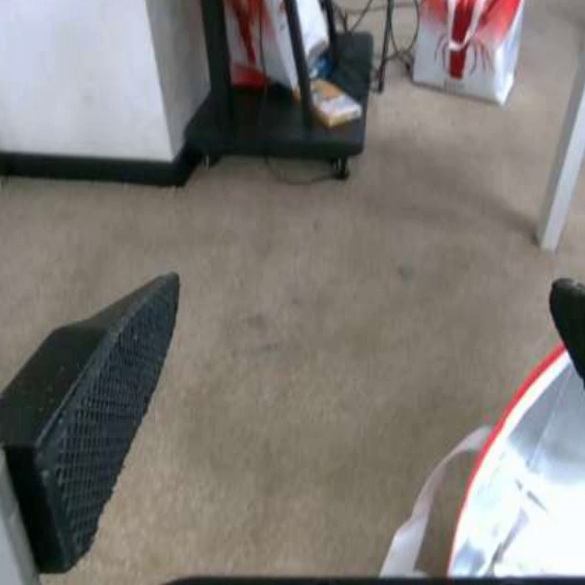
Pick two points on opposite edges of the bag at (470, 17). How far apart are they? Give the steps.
Actual span ≈ 28.2 cm
Opposite edges: (420, 10), (520, 25)
Span in the image = √((520 - 420)² + (25 - 10)²) = 101 px
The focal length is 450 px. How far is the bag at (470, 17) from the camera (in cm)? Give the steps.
Depth = focal length · actual span / span in the image = 450 · 28.2 / 101 = 125.6 cm
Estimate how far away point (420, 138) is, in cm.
117.7
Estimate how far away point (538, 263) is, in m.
0.846
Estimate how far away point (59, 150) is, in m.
1.007
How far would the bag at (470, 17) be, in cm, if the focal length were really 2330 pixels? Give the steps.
Depth = focal length · actual span / span in the image = 2330 · 28.2 / 101 = 650.6 cm
